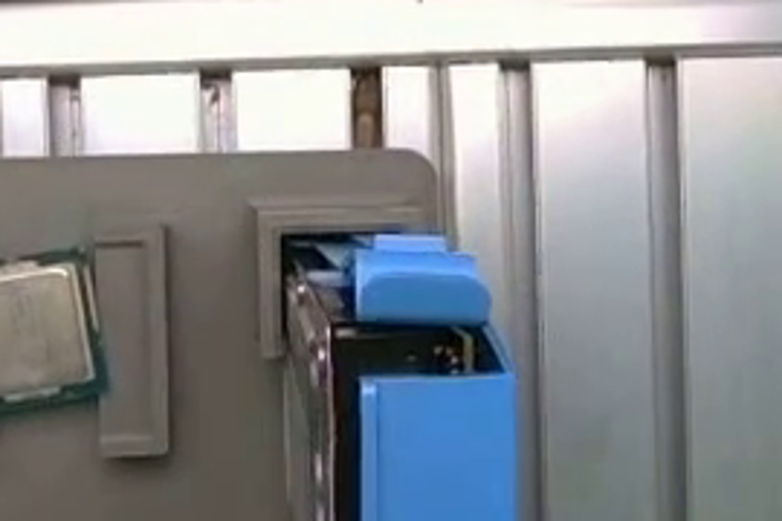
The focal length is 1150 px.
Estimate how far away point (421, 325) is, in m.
0.148
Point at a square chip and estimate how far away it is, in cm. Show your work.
Location: (18, 314)
Edges: (13, 262), (35, 408)
Apparent size = sqrt((35 - 13)^2 + (408 - 262)^2) = 148 px
Physical size: about 3.7 cm
Distance = focal length * physical size / apparent size = 1150 * 3.7 / 148 = 28.8 cm
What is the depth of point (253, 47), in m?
0.306
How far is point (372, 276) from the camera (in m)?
0.142
